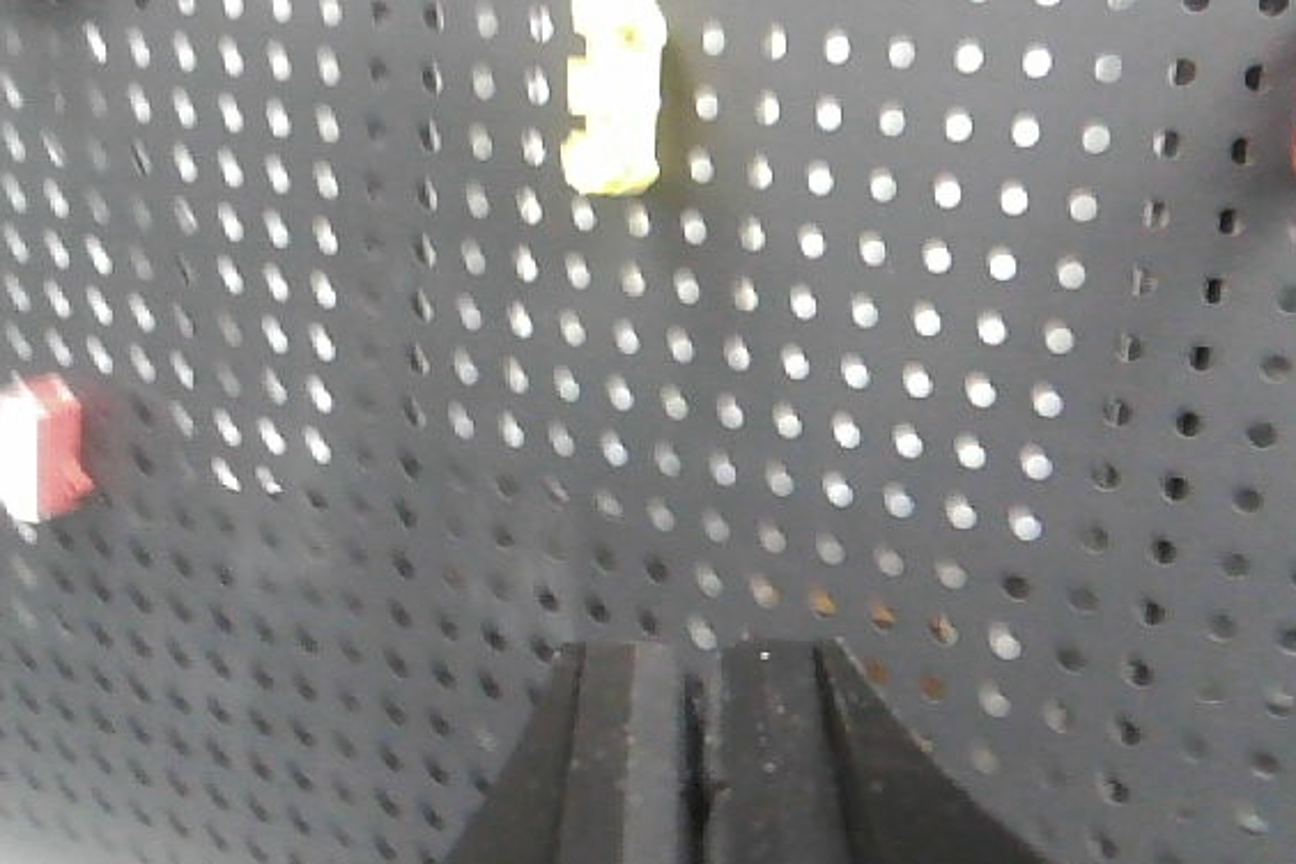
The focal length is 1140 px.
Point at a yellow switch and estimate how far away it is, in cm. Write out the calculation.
Position in the image: (610, 83)
Edge pixels: (566, 73), (660, 80)
Size in pixels = sqrt((660 - 566)^2 + (80 - 73)^2) = 94 px
Actual size ≈ 2.3 cm
Distance from the camera = focal length * actual size / size in pixels = 1140 * 2.3 / 94 = 27.9 cm
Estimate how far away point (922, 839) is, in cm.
7.7
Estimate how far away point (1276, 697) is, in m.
0.281
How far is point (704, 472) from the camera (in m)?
0.313
